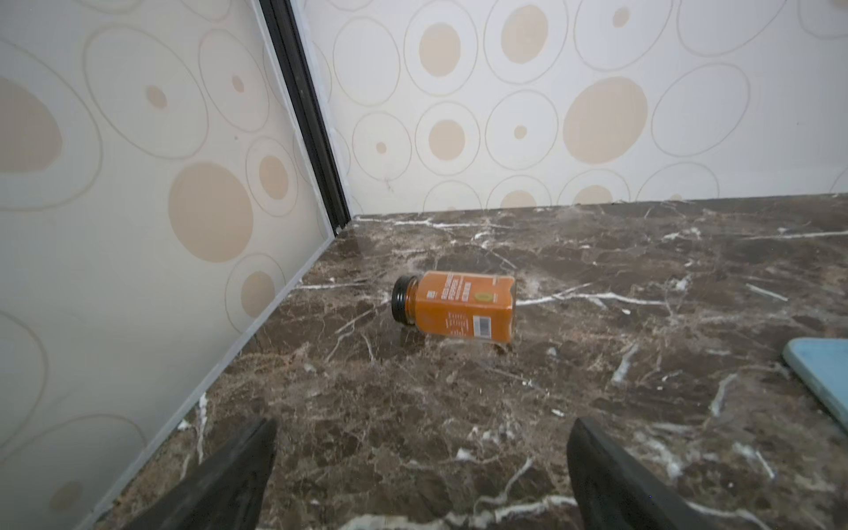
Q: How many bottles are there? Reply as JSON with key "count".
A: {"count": 1}
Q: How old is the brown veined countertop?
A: I can't tell the countertop's age from a photo.
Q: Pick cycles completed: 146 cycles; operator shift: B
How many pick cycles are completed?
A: 146 cycles
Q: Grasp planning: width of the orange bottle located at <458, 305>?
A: I'd say 5.3 cm.
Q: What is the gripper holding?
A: Nothing
